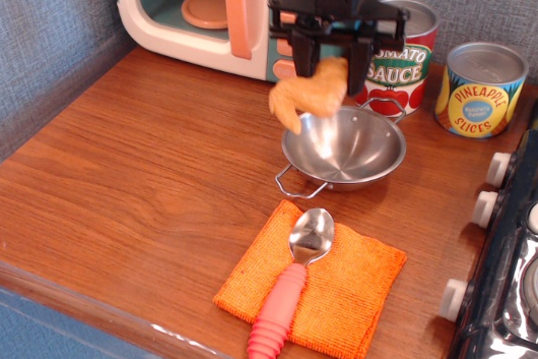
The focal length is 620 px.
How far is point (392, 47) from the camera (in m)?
0.453
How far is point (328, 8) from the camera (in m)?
0.440
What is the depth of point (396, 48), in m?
0.452
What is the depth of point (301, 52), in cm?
46.9
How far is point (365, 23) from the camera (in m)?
0.452
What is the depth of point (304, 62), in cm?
47.5
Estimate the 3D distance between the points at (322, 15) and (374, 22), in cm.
4.0
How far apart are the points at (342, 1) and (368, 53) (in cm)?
4.3
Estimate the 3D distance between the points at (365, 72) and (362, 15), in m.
0.043
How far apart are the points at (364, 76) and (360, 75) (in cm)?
0.3
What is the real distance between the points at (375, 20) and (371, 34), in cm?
1.2
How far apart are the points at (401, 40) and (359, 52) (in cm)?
3.1
